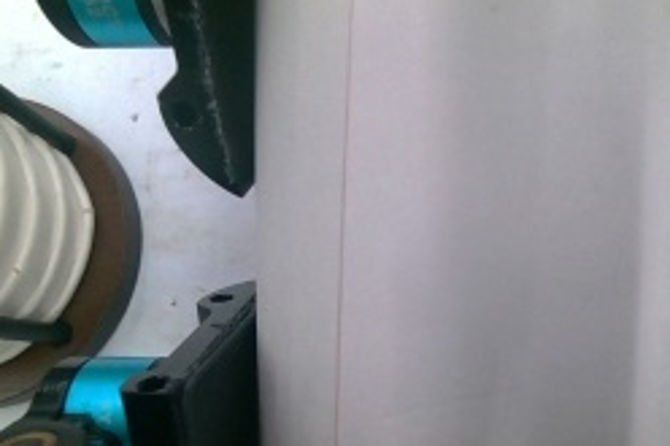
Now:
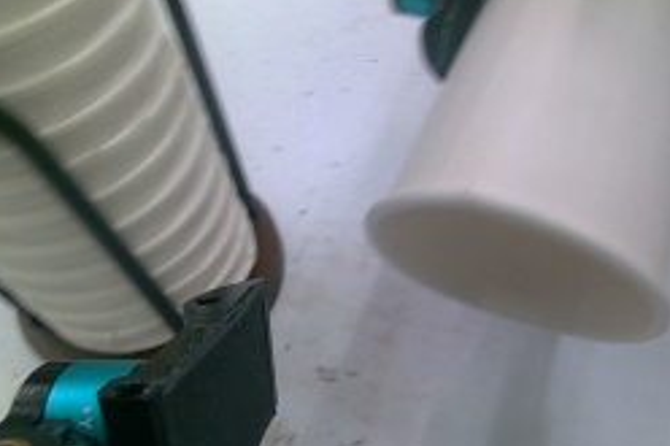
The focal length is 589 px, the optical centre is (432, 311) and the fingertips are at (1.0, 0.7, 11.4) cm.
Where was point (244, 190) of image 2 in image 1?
[51, 129]
